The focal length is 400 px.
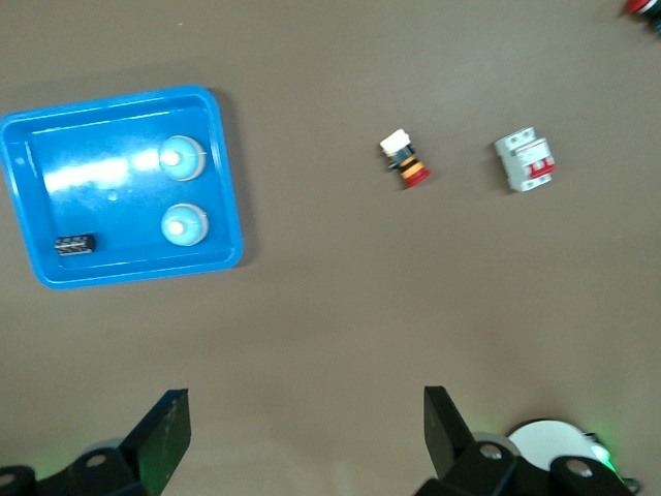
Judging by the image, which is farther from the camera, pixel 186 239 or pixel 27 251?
pixel 27 251

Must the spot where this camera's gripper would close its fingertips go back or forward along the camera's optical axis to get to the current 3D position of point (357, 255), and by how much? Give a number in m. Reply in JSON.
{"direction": "forward", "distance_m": 0.447}

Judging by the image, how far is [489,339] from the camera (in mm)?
628

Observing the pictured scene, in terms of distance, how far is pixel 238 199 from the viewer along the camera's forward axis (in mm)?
603

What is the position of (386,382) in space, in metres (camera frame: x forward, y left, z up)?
(0.651, -0.088, -0.217)

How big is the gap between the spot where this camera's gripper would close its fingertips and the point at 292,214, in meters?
0.46

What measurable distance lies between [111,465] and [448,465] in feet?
0.30

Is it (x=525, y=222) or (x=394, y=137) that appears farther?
(x=525, y=222)

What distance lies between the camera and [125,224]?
616 mm

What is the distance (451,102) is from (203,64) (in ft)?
1.17

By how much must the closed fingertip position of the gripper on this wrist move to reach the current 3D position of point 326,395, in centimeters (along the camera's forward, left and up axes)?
(49.7, -0.1, -18.2)

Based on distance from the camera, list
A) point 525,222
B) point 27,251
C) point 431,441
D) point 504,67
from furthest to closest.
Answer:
1. point 27,251
2. point 525,222
3. point 504,67
4. point 431,441

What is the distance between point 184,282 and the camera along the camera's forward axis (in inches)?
24.94

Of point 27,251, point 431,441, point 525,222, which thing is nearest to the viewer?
point 431,441

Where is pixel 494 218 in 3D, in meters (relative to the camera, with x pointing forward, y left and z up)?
(0.589, -0.238, 0.046)

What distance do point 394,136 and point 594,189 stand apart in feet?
0.99

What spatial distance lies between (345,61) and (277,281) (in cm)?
33.7

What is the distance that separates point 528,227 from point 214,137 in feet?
1.55

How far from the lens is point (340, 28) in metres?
0.55

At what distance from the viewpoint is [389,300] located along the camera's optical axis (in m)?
0.62

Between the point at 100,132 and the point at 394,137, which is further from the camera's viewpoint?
the point at 100,132

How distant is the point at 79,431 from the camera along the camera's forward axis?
0.70 meters

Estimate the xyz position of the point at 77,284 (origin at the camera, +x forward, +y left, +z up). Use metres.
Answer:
(0.609, 0.391, -0.054)

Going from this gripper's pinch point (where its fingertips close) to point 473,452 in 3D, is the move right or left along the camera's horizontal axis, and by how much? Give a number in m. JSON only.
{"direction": "right", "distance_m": 0.048}

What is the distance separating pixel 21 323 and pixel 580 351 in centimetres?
91.5

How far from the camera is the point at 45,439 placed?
2.322ft

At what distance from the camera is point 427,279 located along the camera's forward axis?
2.010ft
